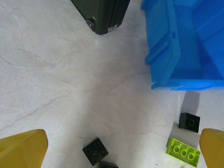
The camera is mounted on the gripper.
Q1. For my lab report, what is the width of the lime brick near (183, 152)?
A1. 1.2 inches

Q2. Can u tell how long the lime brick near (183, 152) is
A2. 2.6 inches

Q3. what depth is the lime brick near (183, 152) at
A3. 11.4 inches

